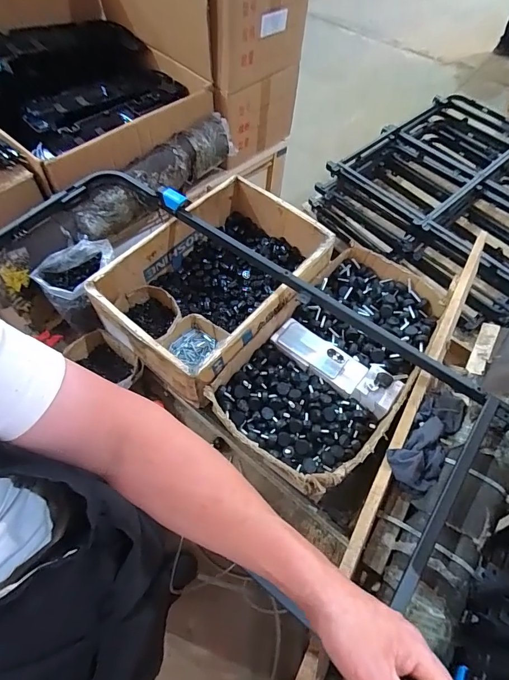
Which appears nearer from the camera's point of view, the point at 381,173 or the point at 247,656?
the point at 247,656

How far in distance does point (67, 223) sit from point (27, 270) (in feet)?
0.489

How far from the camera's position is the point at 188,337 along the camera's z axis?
93.0 centimetres

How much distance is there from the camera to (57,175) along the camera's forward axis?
0.962m

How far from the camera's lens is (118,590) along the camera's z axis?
1.443 feet

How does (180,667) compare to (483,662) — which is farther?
(180,667)

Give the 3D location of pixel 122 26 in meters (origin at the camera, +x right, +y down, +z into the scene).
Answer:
(-0.435, -1.036, 1.250)

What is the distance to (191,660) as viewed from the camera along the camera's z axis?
1.188 meters

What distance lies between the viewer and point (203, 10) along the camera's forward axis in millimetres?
1053

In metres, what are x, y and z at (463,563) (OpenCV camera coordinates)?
(0.321, 0.342, 0.580)

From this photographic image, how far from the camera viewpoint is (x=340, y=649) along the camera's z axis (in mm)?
321

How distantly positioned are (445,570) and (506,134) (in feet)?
7.358

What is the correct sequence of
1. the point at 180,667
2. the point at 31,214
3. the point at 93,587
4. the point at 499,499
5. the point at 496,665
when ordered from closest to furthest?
the point at 93,587 < the point at 496,665 < the point at 499,499 < the point at 31,214 < the point at 180,667

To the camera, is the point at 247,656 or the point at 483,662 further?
the point at 247,656

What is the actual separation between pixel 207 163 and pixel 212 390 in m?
0.734

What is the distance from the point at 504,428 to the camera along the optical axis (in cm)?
69.2

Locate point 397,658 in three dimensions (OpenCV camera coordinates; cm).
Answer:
(12.1, 26.9, 32.0)

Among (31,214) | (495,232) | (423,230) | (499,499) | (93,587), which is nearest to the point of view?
(93,587)

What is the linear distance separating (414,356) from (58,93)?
121.8cm

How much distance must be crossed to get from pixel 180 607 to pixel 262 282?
1.083m

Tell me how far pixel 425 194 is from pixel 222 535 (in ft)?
6.984

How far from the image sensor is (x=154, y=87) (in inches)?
47.46

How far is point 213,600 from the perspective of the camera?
4.130 ft
